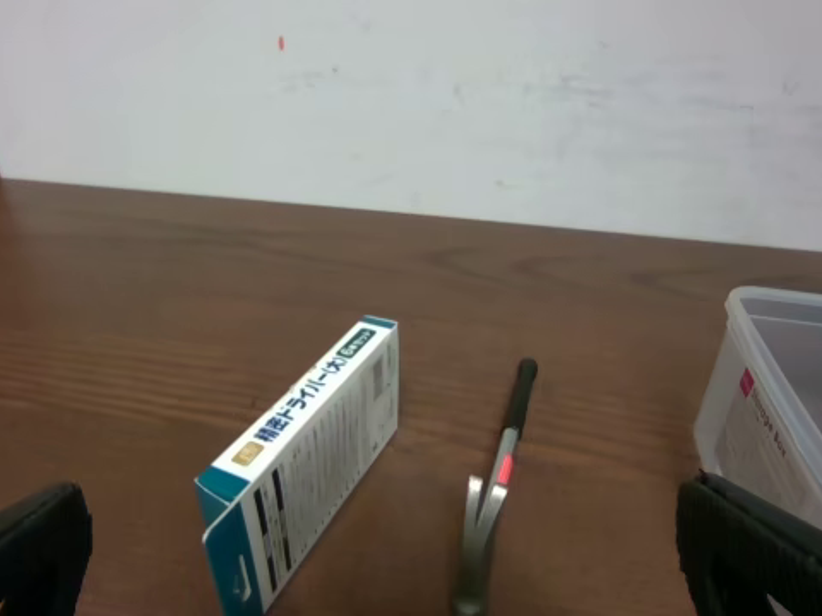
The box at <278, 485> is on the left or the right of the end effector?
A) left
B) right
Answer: A
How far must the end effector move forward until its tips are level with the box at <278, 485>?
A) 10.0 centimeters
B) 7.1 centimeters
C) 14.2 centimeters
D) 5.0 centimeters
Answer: A
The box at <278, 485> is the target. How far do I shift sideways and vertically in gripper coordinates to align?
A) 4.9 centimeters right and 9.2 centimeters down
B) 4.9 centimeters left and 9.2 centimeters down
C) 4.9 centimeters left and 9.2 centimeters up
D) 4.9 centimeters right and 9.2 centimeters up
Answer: B
